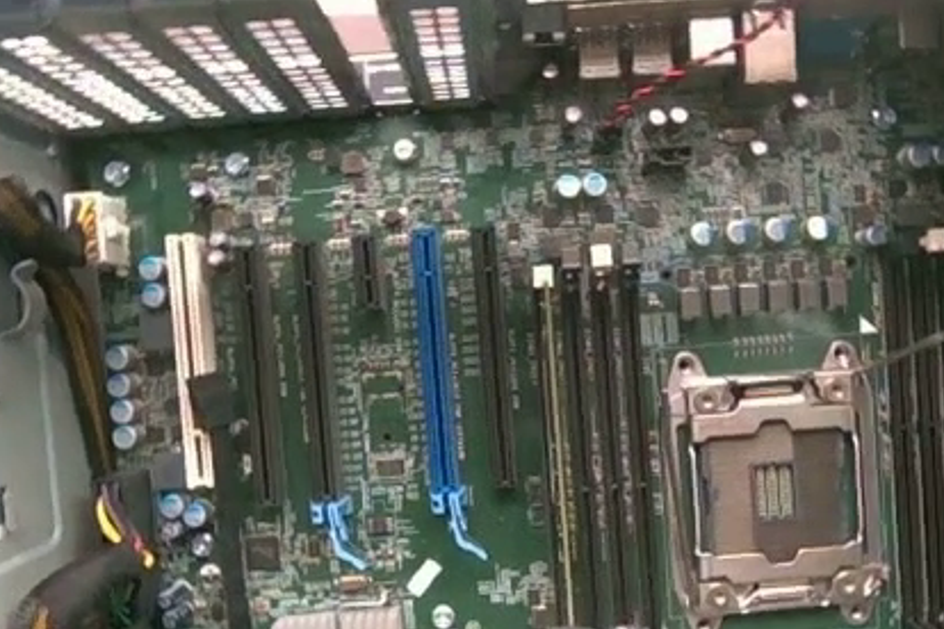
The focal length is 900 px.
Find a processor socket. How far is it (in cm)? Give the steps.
Location: (771, 452)
Opposite edges: (764, 375), (781, 609)
Span in the image = sqrt((781 - 764)^2 + (609 - 375)^2) = 235 px
True span: about 8.4 cm
Depth = focal length * true span / span in the image = 900 * 8.4 / 235 = 32.2 cm
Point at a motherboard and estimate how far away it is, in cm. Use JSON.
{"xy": [552, 347], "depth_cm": 29.5}
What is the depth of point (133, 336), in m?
0.31
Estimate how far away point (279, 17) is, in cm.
21.8
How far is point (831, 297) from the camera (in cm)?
31.4
